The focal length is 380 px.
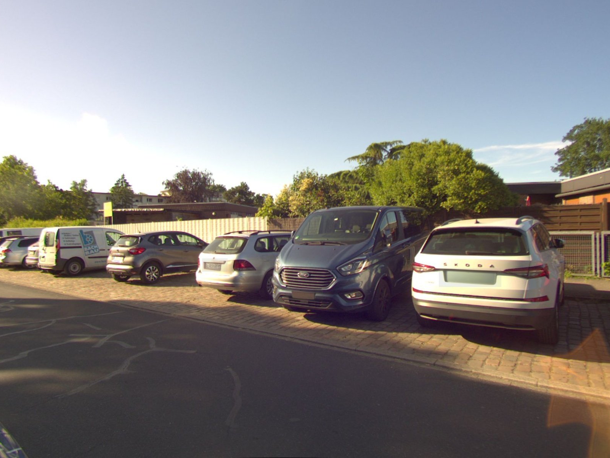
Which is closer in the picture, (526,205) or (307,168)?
(526,205)

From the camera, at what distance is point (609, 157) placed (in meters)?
57.0

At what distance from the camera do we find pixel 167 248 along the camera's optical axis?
1166 centimetres

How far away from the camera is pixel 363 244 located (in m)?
6.26

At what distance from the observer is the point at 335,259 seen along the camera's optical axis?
6001 mm

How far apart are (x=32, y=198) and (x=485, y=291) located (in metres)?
56.0

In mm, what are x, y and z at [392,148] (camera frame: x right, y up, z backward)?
(4640, 4167, -20477)

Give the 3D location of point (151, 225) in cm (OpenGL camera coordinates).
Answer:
(-867, 18, -2109)

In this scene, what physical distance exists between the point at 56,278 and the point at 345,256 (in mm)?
12219

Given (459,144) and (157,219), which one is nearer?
(459,144)

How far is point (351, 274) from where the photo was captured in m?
5.96

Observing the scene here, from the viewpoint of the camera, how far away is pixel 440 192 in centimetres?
1174

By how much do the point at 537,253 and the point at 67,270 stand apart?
14237 mm

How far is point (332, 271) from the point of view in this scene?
593 cm

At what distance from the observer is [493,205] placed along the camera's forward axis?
1088cm

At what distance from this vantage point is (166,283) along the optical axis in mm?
11340

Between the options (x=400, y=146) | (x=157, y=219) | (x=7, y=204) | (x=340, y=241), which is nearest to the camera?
(x=340, y=241)

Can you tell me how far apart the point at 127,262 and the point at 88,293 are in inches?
53.5

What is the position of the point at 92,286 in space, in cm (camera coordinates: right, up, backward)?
(-652, -171, -1135)

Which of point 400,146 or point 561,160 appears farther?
point 561,160

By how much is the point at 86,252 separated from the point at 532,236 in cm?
1430

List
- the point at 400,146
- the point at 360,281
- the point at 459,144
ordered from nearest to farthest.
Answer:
the point at 360,281, the point at 459,144, the point at 400,146

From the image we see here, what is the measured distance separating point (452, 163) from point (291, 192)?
689 centimetres
